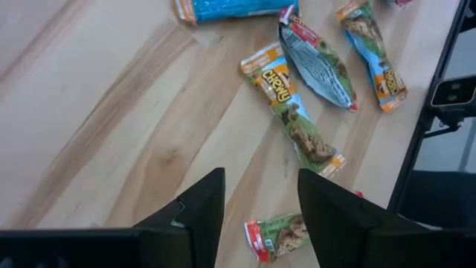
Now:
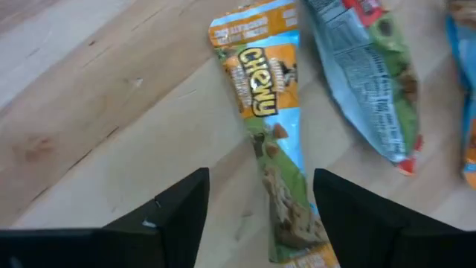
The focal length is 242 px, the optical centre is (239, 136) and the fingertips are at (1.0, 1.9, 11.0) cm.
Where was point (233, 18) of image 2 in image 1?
[252, 58]
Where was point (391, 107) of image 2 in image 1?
[337, 80]
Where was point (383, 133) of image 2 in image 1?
[338, 95]
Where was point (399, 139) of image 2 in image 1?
[345, 95]
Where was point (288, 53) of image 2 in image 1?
[284, 68]
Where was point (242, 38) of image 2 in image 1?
[258, 67]
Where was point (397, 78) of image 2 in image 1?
[335, 66]
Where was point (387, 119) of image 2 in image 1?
[337, 87]
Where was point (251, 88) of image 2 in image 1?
[274, 90]
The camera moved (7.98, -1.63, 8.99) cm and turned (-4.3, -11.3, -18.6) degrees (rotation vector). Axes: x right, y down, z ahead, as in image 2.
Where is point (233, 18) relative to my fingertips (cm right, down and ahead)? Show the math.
In image 1: (252, 58)
Lens distortion: small
Without the rotation = (252, 58) rotated by (4.3, 11.3, 18.6) degrees = (331, 51)
Disparity in x = 331 - 233 = 98 px
Pixels from centre = 331 - 239 = 92 px
Depth = (focal length * move right - pixels from centre * move ahead) / disparity = (242 * 7.98 - 92 * 8.99) / 98 = (1931.16 - 827.08) / 98 = 1104.08 / 98 = 11.3 cm
Right of the camera = (x - centre x) * depth / focal length = (233 - 239) * 11.3 / 242 = -0.3 cm
Down from the camera = (y - centre y) * depth / focal length = (18 - 136) * 11.3 / 242 = -5.5 cm
Offset = (right, down, depth) - fingertips = (-0.3, -5.5, 11.3) - (1.0, 1.9, 11.0) = (-1.3, -7.4, 0.3) cm
Between the fingers? no
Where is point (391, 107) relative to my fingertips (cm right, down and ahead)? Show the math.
In image 1: (337, 80)
Lens distortion: small
Without the rotation = (337, 80) rotated by (4.3, 11.3, 18.6) degrees = (418, 101)
Disparity in x = 418 - 391 = 27 px
Pixels from centre = 418 - 239 = 179 px
Depth = (focal length * move right - pixels from centre * move ahead) / disparity = (242 * 7.98 - 179 * 8.99) / 27 = (1931.16 - 1609.21) / 27 = 321.95 / 27 = 11.9 cm
Right of the camera = (x - centre x) * depth / focal length = (391 - 239) * 11.9 / 242 = 7.5 cm
Down from the camera = (y - centre y) * depth / focal length = (107 - 136) * 11.9 / 242 = -1.4 cm
Offset = (right, down, depth) - fingertips = (7.5, -1.4, 11.9) - (1.0, 1.9, 11.0) = (6.5, -3.3, 0.9) cm
Between the fingers? no
